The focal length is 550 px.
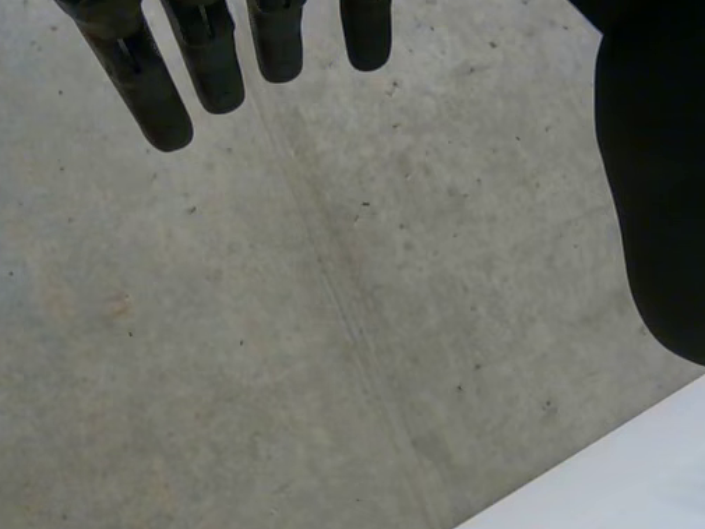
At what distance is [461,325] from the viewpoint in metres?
0.734

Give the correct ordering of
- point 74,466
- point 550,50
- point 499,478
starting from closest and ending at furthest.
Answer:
1. point 74,466
2. point 499,478
3. point 550,50

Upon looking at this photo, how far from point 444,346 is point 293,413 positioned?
0.214 meters

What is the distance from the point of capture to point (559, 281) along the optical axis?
783 millimetres

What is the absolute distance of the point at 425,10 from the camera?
0.807m

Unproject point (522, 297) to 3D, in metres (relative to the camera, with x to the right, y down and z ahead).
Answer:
(0.241, 0.047, 0.764)

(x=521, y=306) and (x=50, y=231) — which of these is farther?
(x=521, y=306)

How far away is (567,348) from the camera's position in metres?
0.767

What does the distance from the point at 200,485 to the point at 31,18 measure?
1.911ft

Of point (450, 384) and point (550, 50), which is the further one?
point (550, 50)

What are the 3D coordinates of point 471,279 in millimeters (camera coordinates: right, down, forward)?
(164, 21, 749)

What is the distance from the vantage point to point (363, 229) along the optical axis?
724 millimetres

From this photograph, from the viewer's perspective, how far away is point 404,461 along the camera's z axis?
68.4 centimetres

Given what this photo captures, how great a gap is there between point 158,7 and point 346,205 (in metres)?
0.346

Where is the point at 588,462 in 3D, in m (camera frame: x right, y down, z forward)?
(0.308, 0.259, 0.696)

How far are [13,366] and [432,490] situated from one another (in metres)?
0.502

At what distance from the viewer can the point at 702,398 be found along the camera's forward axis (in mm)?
732

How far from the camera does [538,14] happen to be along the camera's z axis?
33.83 inches

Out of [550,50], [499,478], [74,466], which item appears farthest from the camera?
[550,50]

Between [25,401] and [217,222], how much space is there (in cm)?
28.0

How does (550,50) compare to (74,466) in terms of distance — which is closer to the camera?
(74,466)

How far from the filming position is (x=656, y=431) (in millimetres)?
693

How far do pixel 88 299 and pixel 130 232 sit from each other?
0.290 feet
